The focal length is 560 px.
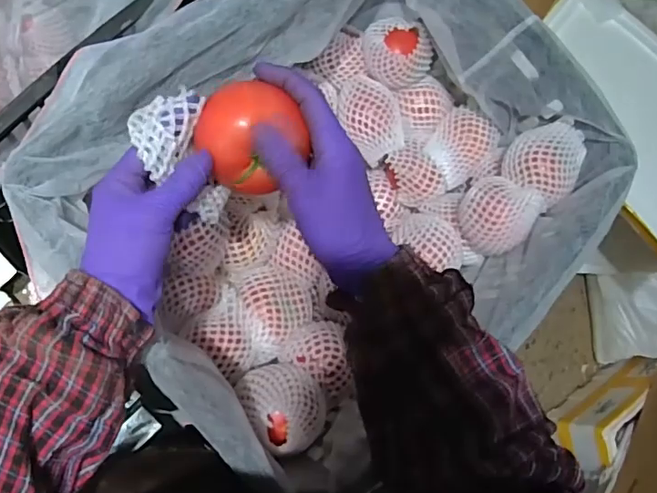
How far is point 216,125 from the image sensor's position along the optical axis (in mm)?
348

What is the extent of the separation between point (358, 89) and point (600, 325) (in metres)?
1.38

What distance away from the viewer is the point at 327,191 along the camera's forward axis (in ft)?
1.13

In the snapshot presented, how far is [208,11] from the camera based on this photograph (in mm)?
396

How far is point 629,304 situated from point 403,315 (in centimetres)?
143.5

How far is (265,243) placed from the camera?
0.56m

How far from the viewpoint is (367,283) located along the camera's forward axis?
0.35 metres

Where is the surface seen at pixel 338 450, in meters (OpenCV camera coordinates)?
(0.013, 0.153, 0.411)

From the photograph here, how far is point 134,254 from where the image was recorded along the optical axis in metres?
0.31

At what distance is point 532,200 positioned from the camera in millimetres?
525

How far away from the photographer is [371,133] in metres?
0.63

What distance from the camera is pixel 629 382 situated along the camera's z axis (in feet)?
4.83

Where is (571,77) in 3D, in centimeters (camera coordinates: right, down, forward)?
(25.6, -16.6, 51.0)

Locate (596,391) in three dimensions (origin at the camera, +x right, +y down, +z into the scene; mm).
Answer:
(864, 409, 1562)

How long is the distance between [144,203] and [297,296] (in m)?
0.26
